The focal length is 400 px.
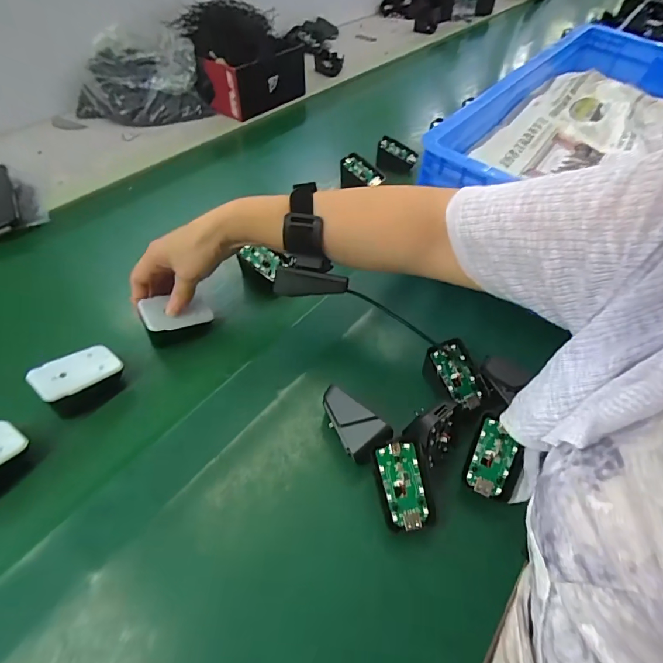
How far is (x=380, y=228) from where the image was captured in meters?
0.339

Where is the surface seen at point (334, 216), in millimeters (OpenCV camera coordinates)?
(3, -99, 343)

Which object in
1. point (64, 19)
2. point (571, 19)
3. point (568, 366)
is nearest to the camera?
point (568, 366)

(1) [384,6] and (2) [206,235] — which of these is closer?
(2) [206,235]

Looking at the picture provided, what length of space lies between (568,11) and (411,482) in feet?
6.117

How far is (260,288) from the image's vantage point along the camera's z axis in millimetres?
482

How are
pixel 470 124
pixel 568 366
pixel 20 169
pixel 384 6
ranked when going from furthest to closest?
1. pixel 384 6
2. pixel 20 169
3. pixel 470 124
4. pixel 568 366

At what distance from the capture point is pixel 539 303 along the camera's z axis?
0.292m

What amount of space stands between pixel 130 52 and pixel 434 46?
727mm

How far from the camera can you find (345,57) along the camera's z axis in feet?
3.030

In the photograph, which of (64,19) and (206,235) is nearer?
(206,235)

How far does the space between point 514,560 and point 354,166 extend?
532mm

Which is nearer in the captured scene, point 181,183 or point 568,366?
point 568,366

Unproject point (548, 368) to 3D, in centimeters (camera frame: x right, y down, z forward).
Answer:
(15.4, 2.6, 28.4)

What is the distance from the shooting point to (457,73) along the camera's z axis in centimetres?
110.7

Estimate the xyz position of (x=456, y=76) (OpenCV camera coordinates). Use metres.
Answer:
(0.349, -0.710, 1.112)

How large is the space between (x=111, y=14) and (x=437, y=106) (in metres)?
0.811

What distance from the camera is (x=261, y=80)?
71.6 cm

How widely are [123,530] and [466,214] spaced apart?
0.355 metres

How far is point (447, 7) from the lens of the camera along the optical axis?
43.46 inches

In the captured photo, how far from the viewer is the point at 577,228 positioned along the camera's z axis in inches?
9.38

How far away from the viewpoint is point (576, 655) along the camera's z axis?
180 mm

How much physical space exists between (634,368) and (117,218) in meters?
0.625
